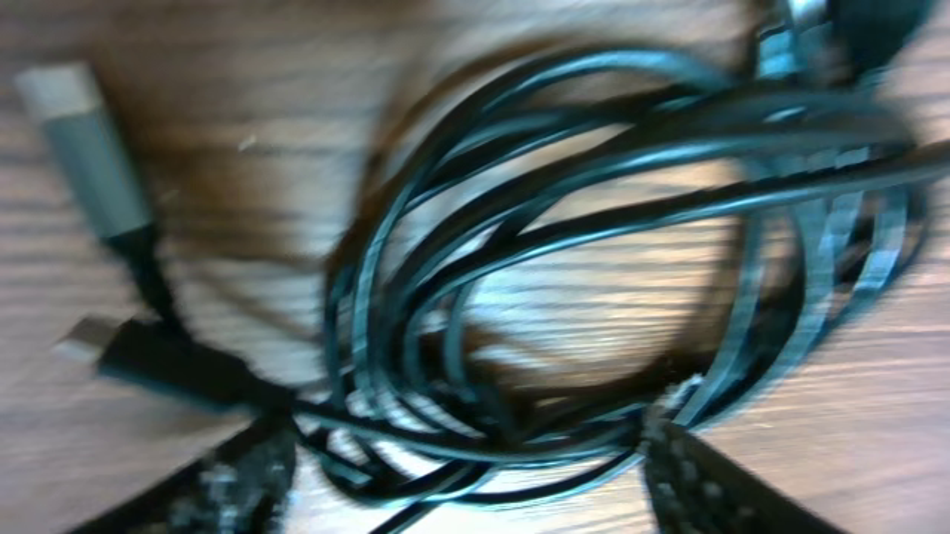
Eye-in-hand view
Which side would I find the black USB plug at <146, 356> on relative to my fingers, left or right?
left

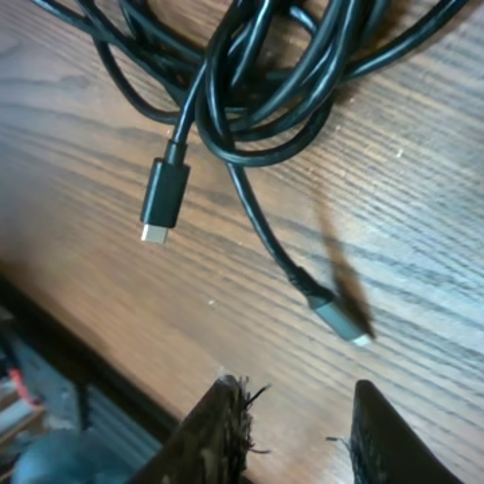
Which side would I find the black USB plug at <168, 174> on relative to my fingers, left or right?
left

